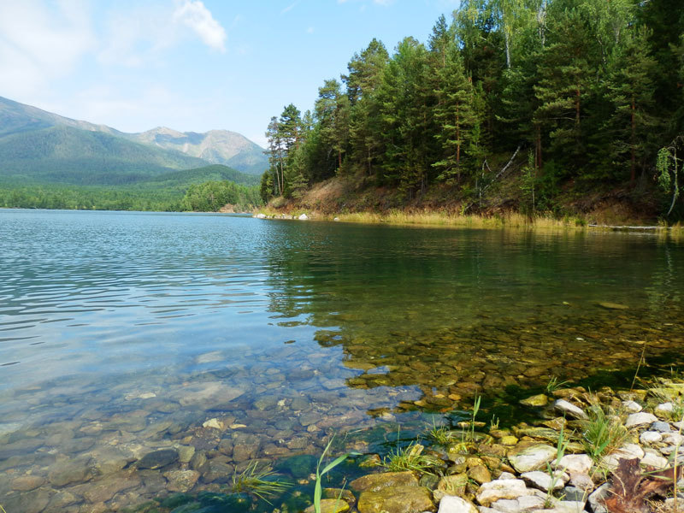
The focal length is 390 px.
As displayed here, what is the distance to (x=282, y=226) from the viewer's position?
1725 inches

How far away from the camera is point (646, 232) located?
26.4m

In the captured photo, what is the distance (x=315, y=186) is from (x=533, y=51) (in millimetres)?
44281

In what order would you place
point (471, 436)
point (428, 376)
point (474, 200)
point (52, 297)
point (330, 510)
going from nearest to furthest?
point (330, 510) → point (471, 436) → point (428, 376) → point (52, 297) → point (474, 200)

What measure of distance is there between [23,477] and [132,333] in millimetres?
3720

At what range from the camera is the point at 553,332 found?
21.0 ft

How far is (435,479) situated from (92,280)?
11152 mm

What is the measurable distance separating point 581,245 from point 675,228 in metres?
11.3

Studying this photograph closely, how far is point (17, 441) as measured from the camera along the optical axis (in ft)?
10.8

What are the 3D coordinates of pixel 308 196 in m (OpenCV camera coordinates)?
(-6.07, -10.84, 70.25)

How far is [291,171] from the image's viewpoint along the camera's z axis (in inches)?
3135

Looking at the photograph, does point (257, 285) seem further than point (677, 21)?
No

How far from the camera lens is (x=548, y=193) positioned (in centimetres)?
3356

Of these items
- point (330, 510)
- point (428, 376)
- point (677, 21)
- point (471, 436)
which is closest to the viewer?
point (330, 510)

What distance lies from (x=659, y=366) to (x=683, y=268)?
9.92m

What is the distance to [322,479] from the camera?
9.59 feet

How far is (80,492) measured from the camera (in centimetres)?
271

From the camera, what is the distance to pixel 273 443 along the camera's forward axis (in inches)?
131

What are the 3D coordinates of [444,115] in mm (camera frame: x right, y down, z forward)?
(10512, -14471, 40188)

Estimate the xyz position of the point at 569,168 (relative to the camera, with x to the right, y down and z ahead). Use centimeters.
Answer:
(1963, -765, 3378)

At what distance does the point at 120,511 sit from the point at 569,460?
310 centimetres

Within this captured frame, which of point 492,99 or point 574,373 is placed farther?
point 492,99
